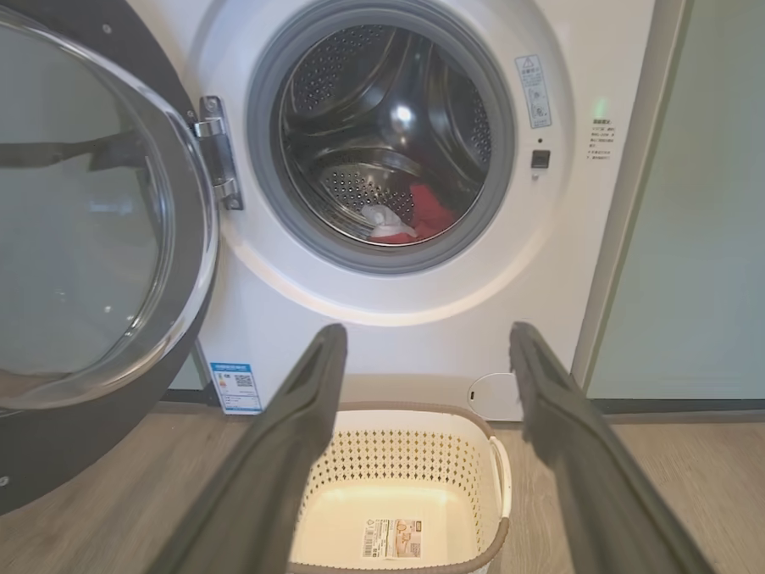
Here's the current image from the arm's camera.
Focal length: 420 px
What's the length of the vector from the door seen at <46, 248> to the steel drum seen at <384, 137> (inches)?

approximately 14.0 inches

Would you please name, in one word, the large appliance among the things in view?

Washer

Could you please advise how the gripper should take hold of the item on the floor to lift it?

Please grip it firmly by its handle or rim and lift it slowly, keeping it level.

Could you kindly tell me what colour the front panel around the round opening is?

The front panel around the round opening is white.

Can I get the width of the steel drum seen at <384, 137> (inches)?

approximately 10.2 inches

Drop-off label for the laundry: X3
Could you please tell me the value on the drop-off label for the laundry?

The drop-off label for the laundry is X3.

